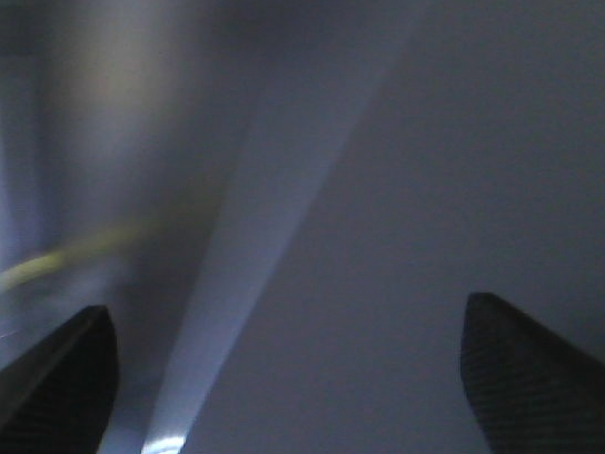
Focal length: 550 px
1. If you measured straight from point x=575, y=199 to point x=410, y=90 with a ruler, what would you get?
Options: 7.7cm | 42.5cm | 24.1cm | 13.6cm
7.7cm
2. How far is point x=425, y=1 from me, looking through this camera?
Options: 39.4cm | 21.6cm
21.6cm
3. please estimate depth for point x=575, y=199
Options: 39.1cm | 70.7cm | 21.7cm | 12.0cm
21.7cm
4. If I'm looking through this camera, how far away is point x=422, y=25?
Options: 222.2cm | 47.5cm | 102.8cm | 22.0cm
22.0cm
